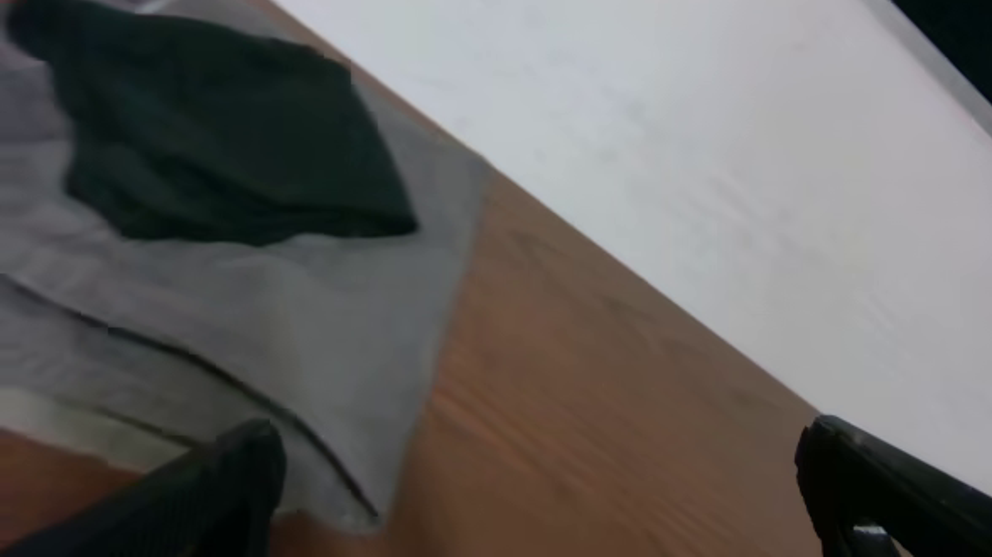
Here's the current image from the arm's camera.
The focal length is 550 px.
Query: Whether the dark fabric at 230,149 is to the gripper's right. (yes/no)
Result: no
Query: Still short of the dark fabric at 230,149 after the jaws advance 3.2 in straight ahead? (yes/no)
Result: yes
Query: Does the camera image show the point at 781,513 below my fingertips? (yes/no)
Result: yes
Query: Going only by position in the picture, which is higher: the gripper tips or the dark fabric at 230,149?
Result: the dark fabric at 230,149
